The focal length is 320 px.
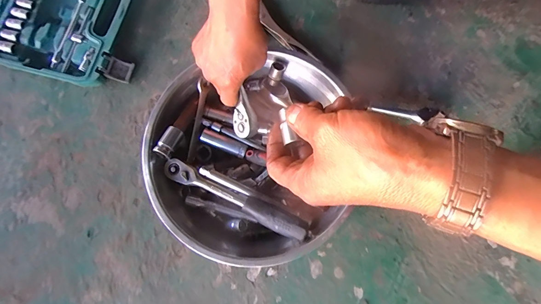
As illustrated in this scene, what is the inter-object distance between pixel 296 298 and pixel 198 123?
0.881ft

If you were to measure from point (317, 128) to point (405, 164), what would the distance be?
5.5cm

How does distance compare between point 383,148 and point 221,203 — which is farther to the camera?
point 221,203

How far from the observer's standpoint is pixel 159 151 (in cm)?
40.6

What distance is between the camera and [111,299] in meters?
0.432

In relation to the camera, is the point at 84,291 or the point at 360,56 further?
the point at 360,56

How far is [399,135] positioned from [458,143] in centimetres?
3.0

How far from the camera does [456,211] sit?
15.3cm

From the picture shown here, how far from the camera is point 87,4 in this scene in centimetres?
50.4

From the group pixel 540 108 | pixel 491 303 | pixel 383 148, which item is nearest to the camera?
pixel 383 148

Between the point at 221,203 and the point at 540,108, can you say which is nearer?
the point at 221,203

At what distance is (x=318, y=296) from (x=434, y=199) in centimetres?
31.0

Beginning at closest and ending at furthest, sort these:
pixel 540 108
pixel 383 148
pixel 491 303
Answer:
pixel 383 148, pixel 491 303, pixel 540 108

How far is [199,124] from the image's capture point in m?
0.433

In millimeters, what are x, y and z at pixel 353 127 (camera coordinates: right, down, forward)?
(47, -14, 179)

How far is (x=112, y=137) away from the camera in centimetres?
48.2

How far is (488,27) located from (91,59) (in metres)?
0.614

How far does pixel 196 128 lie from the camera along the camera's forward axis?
430mm

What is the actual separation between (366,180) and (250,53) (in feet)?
0.771

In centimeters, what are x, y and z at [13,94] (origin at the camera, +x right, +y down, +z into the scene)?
(-39.6, -8.8, 49.1)

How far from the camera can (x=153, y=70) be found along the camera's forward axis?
50.2cm

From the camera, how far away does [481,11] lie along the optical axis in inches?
19.97

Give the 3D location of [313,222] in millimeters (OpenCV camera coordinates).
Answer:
(51, 84, 384)
